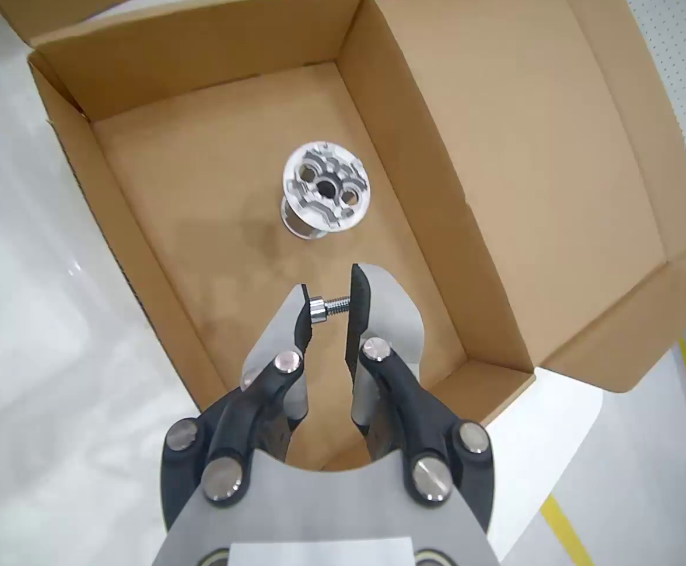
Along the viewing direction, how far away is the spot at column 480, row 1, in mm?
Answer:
193 millimetres
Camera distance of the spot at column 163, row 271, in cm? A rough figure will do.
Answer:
19 centimetres
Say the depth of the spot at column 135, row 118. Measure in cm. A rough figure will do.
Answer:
18 centimetres
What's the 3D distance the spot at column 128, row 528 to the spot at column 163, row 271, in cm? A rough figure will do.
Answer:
17 centimetres
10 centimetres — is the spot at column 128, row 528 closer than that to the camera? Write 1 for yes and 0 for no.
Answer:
0
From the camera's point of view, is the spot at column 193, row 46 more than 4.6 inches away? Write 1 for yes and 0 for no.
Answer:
1
